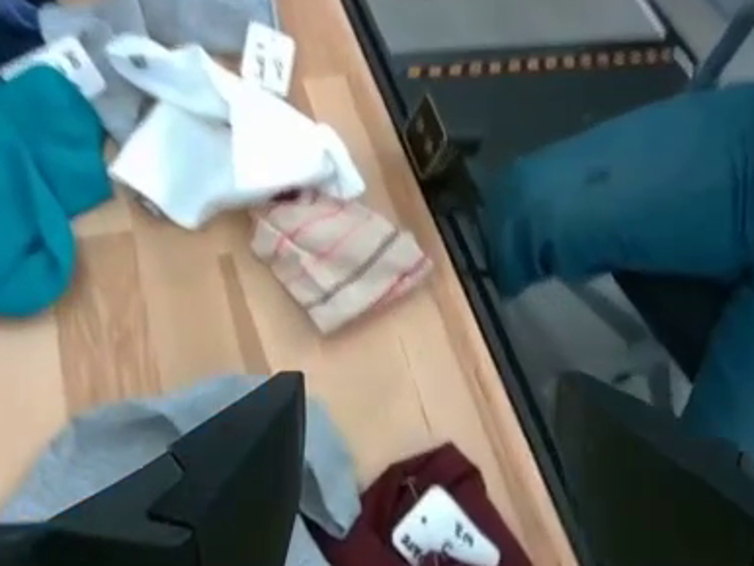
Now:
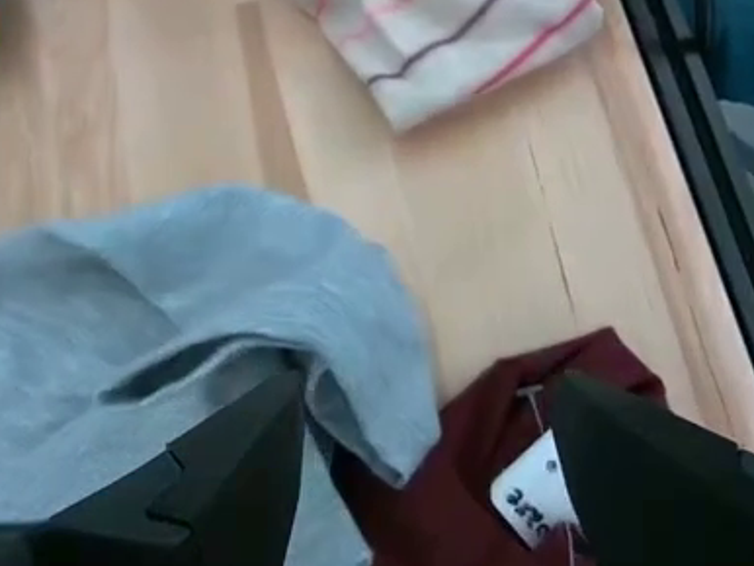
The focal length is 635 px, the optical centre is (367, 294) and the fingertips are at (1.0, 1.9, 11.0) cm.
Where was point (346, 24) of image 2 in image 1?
[289, 271]
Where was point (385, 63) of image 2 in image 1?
[314, 295]
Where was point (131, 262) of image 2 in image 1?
[183, 418]
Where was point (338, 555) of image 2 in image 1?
out of view
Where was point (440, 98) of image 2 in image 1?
[347, 314]
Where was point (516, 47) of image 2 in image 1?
[388, 284]
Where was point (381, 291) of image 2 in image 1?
[327, 430]
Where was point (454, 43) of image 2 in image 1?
[353, 282]
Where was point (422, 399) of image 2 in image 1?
[351, 488]
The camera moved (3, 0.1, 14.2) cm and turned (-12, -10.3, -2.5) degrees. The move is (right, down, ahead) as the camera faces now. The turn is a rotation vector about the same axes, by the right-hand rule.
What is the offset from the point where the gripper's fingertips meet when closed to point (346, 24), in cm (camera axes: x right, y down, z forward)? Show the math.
In image 1: (289, 271)
Lens distortion: small
With the camera's turn undone = (289, 271) rotated by (12, 10.3, 2.5) degrees = (407, 134)
Disparity in y = 134 - 24 = 110 px
Pixels from centre = 134 - 294 = -160 px
Depth = (focal length * move down - pixels from centre * move ahead) / disparity = (635 * 0.1 - (-160) * 14.2) / 110 = (63.5 - (-2272)) / 110 = 2335.5 / 110 = 21.2 cm
Right of the camera = (x - centre x) * depth / focal length = (346 - 367) * 21.2 / 635 = -0.7 cm
Down from the camera = (y - centre y) * depth / focal length = (24 - 294) * 21.2 / 635 = -9.0 cm
From the fingertips = (right, down, depth) - fingertips = (-0.7, -9.0, 21.2) - (1.0, 1.9, 11.0) = (-1.7, -10.9, 10.2) cm
Would closing now pinch that exact spot? no
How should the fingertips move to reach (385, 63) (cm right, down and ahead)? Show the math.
In image 1: (314, 295)
Lens distortion: small
With the camera's turn undone = (314, 295) rotated by (12, 10.3, 2.5) degrees = (432, 160)
Disparity in y = 160 - 63 = 97 px
Pixels from centre = 160 - 294 = -134 px
Depth = (focal length * move down - pixels from centre * move ahead) / disparity = (635 * 0.1 - (-134) * 14.2) / 97 = (63.5 - (-1902.8)) / 97 = 1966.3 / 97 = 20.3 cm
Right of the camera = (x - centre x) * depth / focal length = (385 - 367) * 20.3 / 635 = 0.6 cm
Down from the camera = (y - centre y) * depth / focal length = (63 - 294) * 20.3 / 635 = -7.4 cm
From the fingertips = (right, down, depth) - fingertips = (0.6, -7.4, 20.3) - (1.0, 1.9, 11.0) = (-0.4, -9.3, 9.3) cm
Would closing now pinch that exact spot? no
